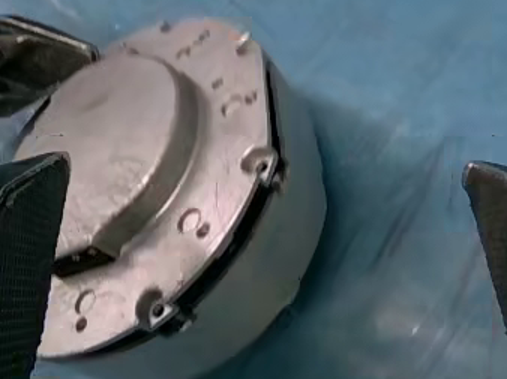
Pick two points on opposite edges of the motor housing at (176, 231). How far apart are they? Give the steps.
Real span ≈ 9.0 cm
Endpoints: (151, 26), (194, 378)
Apparent span = sqrt((194 - 151)^2 + (378 - 26)^2) = 355 px
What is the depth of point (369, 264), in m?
0.142
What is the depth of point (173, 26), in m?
0.161
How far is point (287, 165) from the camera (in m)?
0.124
